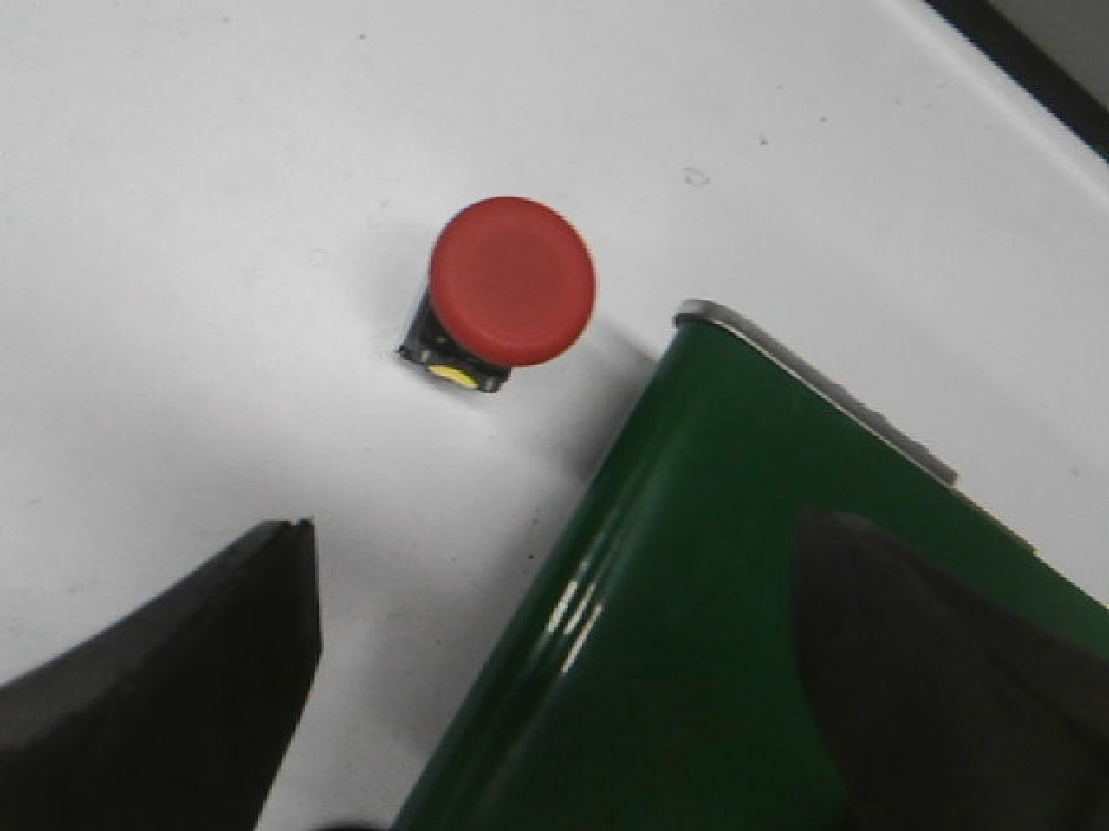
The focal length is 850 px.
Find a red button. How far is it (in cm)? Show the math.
Position in the image: (513, 284)
Opposite edges: (512, 198), (512, 366)
Apparent size = 366 − 198 = 168 px
True size ≈ 3.8 cm
Depth = focal length × true size ÷ apparent size = 850 × 3.8 ÷ 168 = 19.2 cm
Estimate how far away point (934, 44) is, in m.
0.325
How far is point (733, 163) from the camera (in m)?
0.294
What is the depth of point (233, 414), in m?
0.240
